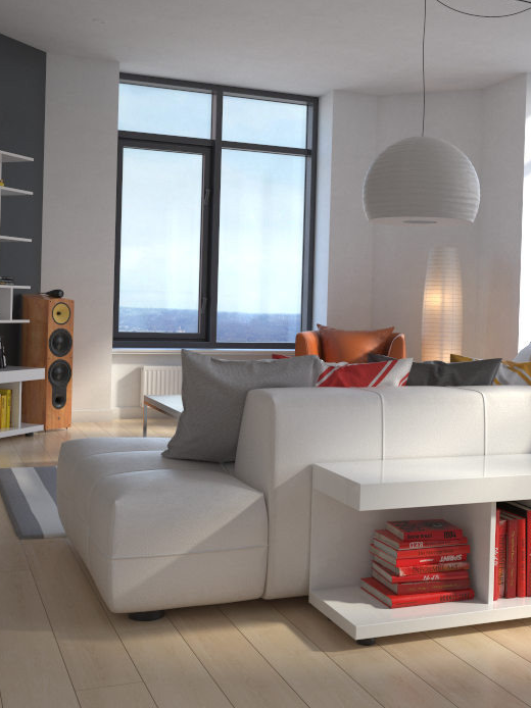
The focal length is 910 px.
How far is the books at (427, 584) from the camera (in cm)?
299.4
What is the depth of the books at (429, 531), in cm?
298.7
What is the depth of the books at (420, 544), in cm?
299.3
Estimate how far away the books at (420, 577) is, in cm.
298.2
